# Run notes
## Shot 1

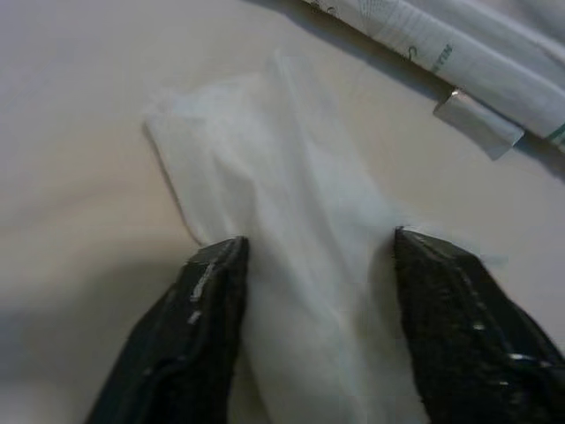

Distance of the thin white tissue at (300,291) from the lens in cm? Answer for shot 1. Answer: 9
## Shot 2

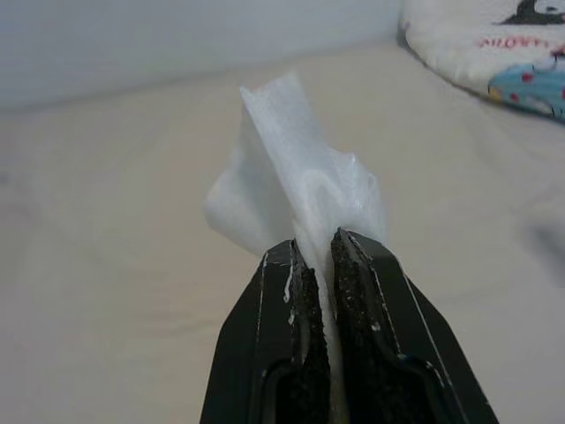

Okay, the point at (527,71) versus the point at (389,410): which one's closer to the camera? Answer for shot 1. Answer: point at (389,410)
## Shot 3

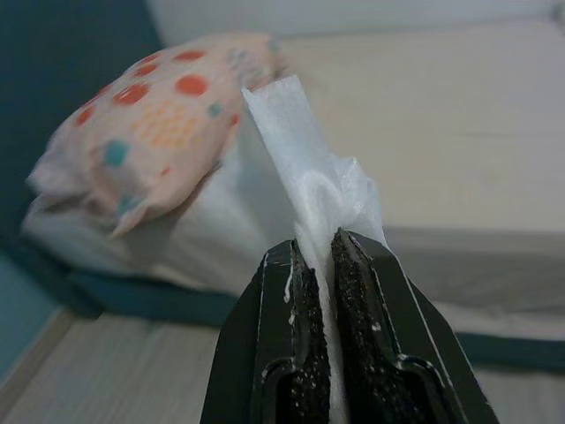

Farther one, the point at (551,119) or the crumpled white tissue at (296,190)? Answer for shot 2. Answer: point at (551,119)
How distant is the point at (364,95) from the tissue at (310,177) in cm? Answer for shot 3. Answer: 81
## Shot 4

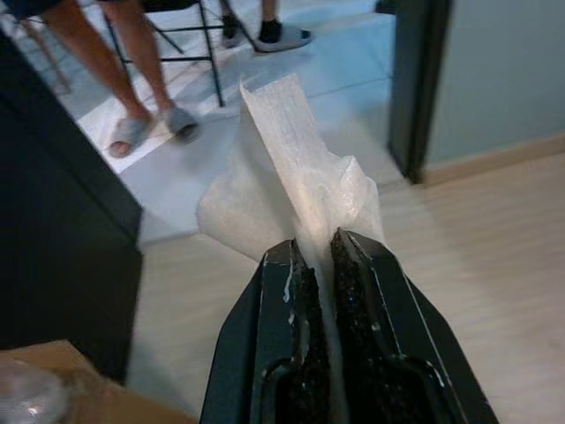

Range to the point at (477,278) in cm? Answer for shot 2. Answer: 34
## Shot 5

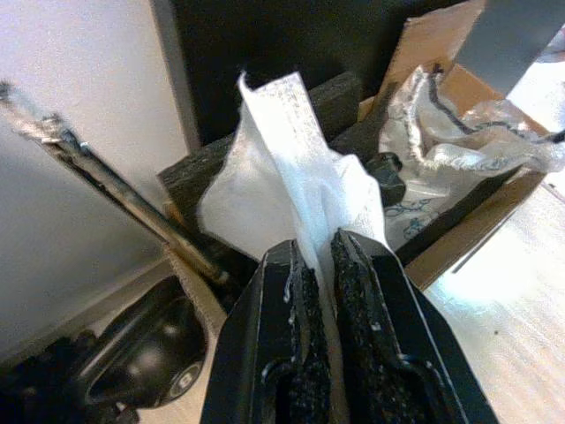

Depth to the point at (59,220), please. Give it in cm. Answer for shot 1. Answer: 9
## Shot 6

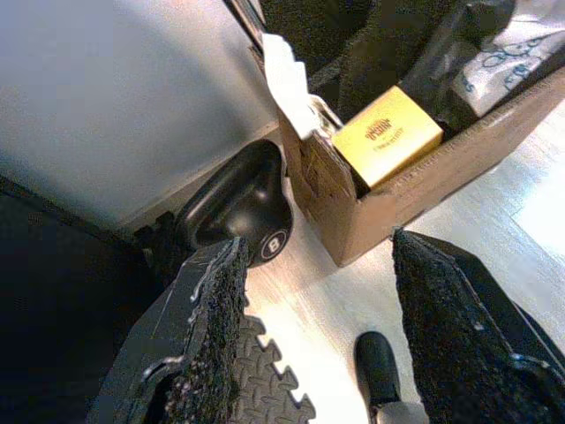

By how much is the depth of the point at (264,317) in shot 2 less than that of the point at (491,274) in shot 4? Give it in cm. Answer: 73
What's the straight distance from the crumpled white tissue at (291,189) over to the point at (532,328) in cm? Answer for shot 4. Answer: 88
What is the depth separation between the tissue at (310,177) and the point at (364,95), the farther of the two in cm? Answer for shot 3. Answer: 74
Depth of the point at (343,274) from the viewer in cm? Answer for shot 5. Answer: 8
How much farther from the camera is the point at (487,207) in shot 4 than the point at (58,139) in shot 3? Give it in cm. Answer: 20
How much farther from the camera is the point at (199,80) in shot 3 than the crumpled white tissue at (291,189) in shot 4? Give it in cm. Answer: 60
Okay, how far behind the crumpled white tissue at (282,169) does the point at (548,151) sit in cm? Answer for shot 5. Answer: 28
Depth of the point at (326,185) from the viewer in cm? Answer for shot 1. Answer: 10
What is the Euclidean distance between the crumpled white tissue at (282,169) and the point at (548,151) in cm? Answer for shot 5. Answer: 39
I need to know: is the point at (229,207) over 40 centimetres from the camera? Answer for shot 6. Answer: Yes
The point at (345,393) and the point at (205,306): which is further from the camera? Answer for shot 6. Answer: point at (345,393)
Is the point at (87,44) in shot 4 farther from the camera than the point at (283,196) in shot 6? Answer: Yes
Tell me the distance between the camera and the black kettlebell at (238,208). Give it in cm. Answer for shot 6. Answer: 60
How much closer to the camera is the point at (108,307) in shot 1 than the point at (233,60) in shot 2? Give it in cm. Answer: 73
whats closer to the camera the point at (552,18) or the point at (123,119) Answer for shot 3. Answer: point at (123,119)
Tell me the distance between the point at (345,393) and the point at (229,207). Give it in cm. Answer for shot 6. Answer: 38
